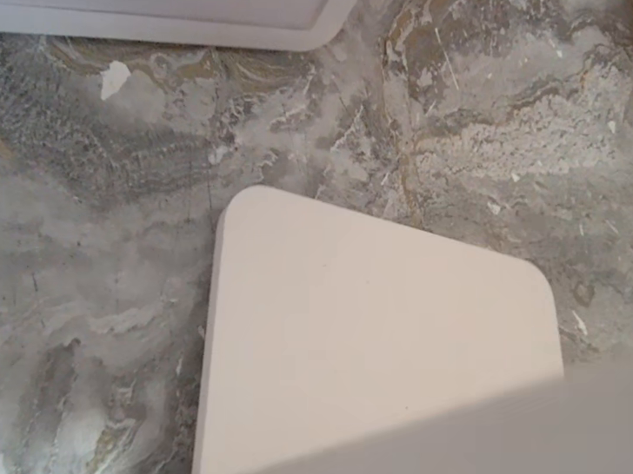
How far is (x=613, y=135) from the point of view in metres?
0.29

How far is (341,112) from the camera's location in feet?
0.71

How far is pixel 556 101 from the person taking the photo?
10.70 inches

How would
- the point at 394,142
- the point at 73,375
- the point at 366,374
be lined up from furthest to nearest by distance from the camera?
the point at 394,142, the point at 366,374, the point at 73,375

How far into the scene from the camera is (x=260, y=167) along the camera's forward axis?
0.20 metres

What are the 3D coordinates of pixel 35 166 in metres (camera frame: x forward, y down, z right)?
(0.172, -0.019, -0.079)

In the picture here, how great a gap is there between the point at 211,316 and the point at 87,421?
0.144 ft

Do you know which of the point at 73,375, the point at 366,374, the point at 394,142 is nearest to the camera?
the point at 73,375

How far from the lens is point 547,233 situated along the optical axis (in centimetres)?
25.9

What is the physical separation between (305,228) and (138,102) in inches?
2.58

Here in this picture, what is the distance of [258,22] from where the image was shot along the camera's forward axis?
0.19m

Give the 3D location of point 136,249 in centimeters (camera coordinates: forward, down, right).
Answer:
(18.1, 0.4, -5.4)

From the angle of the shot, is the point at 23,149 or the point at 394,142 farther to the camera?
the point at 394,142

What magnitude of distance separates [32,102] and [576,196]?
0.747 feet

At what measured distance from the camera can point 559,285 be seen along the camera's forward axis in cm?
25.9

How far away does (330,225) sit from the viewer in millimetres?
207

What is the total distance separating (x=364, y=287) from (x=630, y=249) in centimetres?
15.8

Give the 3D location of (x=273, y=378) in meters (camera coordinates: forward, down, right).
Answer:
(0.189, 0.043, -0.013)

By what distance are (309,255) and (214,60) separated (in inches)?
2.73

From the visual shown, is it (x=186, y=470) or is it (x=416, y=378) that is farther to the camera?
(x=416, y=378)

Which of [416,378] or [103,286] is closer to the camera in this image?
[103,286]

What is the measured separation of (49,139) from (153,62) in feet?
0.13

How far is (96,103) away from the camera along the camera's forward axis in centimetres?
18.1
